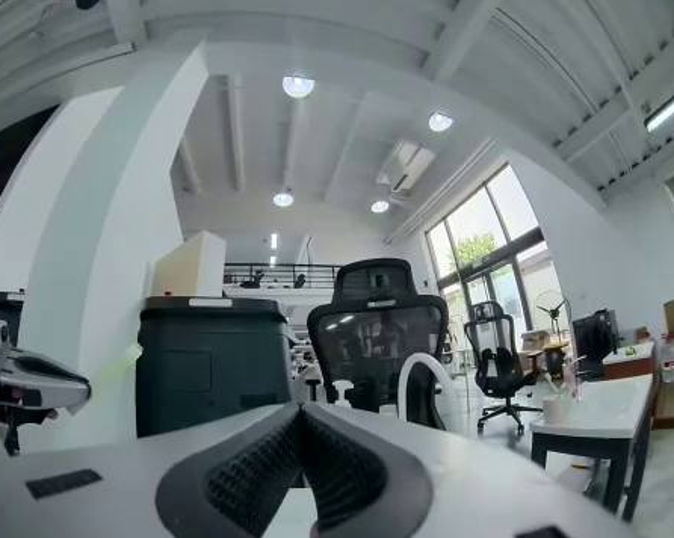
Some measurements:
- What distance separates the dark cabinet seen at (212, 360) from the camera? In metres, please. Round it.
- approximately 0.60 metres
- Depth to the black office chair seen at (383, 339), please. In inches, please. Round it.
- approximately 32 inches
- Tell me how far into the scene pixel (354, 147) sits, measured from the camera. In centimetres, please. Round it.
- approximately 573 centimetres
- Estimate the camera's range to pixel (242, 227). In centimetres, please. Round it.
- approximately 637 centimetres
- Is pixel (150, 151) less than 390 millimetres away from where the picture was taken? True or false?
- false
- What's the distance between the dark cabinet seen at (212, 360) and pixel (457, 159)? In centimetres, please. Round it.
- approximately 641 centimetres
